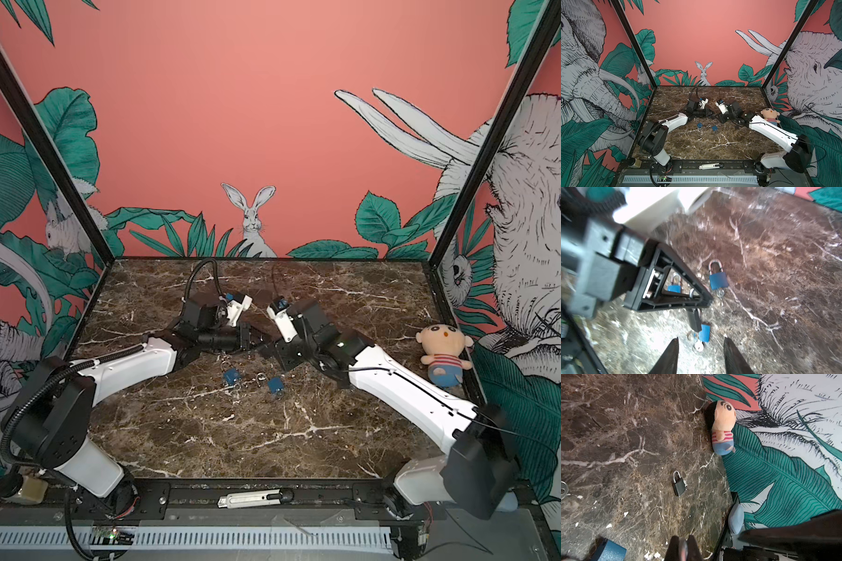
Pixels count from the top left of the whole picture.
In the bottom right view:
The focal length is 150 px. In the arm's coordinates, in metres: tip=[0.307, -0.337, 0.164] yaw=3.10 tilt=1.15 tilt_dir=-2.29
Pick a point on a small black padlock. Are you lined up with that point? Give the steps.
Small black padlock: pixel (679, 485)
Spot straight below the gripper: (574, 529)
Gap right in the picture ≈ 0.185 m
Gap up in the picture ≈ 0.070 m
Picture right, in the arm's axes = (cos(yaw), sin(yaw)) = (cos(3.10), sin(3.10)) = (-0.999, 0.042)
Picture up, in the arm's axes = (-sin(yaw), cos(yaw)) = (-0.042, -0.999)
Move = gap right * picture right + gap up * picture up = 0.185 * (-0.999, 0.042) + 0.070 * (-0.042, -0.999) = (-0.188, -0.062) m
Target = tip + move = (0.307, -0.337) + (-0.188, -0.062) = (0.119, -0.399) m
Length of the move = sqrt((-0.188)^2 + (-0.062)^2) = 0.198 m
Lined up (within 0.02 m)? 0.198 >= 0.02, so no
